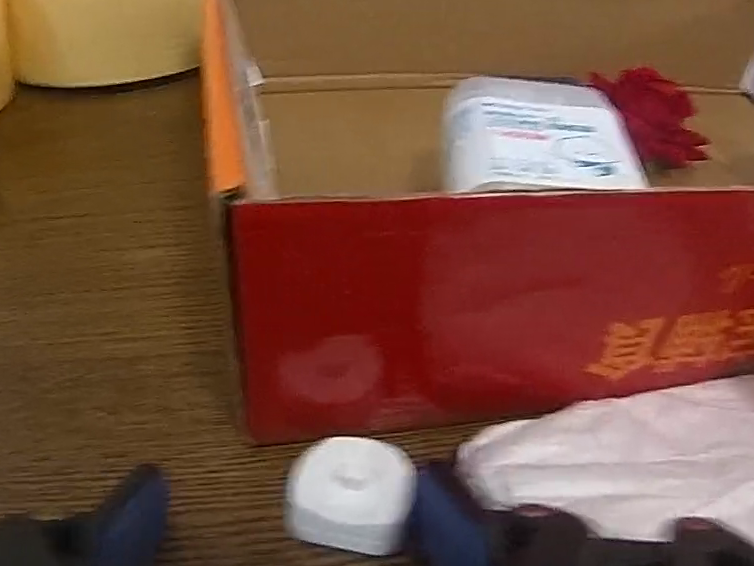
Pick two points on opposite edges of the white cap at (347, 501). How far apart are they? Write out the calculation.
True span ≈ 2.6 cm
Edges: (339, 549), (360, 438)
Span in the image = √((360 − 339)² + (549 − 438)²) = 113 px
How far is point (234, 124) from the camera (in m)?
0.166
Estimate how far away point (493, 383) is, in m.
0.176
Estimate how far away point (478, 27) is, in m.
0.349
